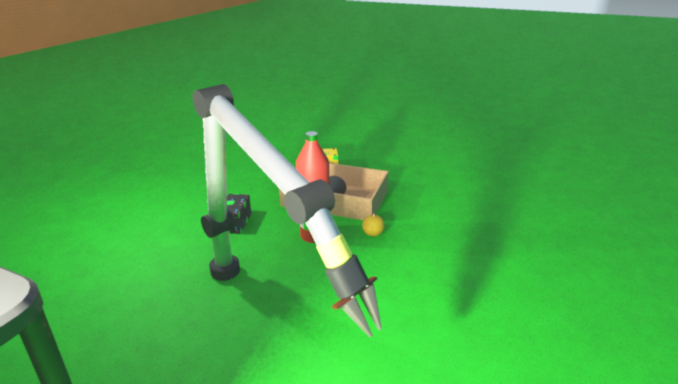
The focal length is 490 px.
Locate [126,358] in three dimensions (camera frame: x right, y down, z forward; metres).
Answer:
(-0.439, 0.344, 1.012)

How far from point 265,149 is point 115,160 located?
125.4cm

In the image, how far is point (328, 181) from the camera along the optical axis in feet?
4.303

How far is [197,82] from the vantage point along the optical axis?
2.809m

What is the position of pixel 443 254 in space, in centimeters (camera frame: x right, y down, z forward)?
(28.2, 16.7, 132.3)

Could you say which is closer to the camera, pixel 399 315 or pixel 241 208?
pixel 399 315

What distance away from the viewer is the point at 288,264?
1.289 meters

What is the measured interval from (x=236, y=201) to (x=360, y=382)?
0.694 m

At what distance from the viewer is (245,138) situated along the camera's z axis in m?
0.889

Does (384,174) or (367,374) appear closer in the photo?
(367,374)

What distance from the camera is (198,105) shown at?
982 mm

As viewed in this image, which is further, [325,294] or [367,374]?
[325,294]

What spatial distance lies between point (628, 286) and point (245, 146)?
981 mm

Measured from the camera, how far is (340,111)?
2347 mm

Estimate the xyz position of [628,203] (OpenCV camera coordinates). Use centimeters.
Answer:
(91.5, 3.7, 155.0)

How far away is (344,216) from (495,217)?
0.459 m

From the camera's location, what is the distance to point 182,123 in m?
2.226

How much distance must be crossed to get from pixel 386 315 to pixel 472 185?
72.2 centimetres

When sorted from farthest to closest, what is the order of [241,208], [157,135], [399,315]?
[157,135] > [241,208] > [399,315]

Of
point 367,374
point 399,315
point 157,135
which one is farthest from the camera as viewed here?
point 157,135

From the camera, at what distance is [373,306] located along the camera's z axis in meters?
0.822

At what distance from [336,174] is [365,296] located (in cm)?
88.1

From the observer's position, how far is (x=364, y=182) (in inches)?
64.78
